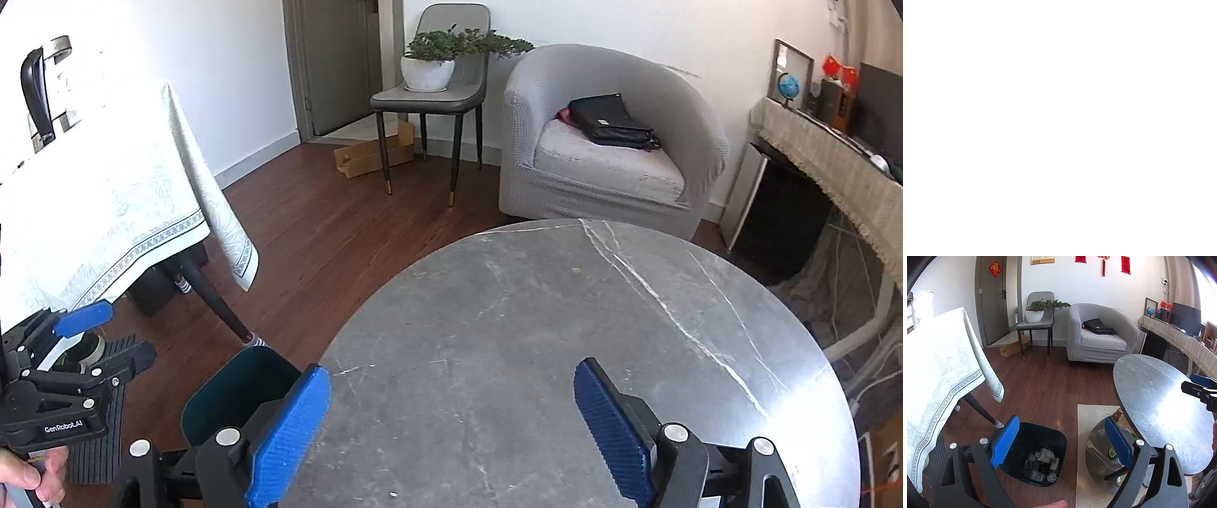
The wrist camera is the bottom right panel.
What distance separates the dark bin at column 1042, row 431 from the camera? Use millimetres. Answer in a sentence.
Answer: Its depth is about 442 mm.
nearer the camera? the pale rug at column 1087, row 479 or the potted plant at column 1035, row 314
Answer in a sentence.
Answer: It's the pale rug.
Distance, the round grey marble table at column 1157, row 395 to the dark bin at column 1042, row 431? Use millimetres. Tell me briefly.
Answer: 412 mm
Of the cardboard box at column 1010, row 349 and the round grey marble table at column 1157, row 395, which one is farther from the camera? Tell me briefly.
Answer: the cardboard box
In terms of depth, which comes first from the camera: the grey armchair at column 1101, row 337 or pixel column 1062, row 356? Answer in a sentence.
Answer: The grey armchair at column 1101, row 337 is closest.
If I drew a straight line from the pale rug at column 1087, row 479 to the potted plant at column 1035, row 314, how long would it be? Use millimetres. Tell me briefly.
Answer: Roughly 1475 mm.
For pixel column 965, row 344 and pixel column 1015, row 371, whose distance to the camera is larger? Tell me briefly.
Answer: pixel column 1015, row 371
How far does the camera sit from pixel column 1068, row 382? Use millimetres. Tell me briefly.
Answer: Depth: 1075 mm.
